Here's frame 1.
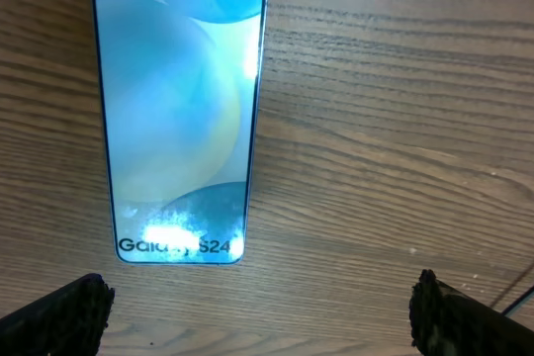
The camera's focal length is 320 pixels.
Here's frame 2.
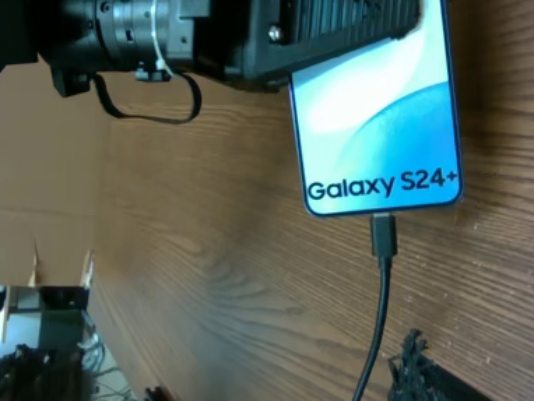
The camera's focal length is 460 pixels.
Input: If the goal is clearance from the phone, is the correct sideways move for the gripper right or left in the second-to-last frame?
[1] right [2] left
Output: 1
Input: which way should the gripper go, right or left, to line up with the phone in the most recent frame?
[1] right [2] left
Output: 1
